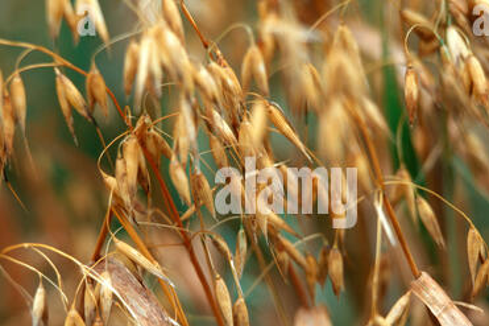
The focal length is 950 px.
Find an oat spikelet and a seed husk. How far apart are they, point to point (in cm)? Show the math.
Oat spikelet: at (65, 103), depth ≈ 29.5 cm
Seed husk: at (224, 304), depth ≈ 29.9 cm
Offset across the image ≈ 8.0 cm
Depth offset = 29.9 - 29.5 = 0.4 cm
Total distance = sqrt(offset across the image^2 + depth offset^2) = sqrt(8.0^2 + 0.4^2) = 8.0 cm
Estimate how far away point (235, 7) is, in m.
0.418
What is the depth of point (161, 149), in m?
0.301
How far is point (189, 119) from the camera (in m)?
0.265
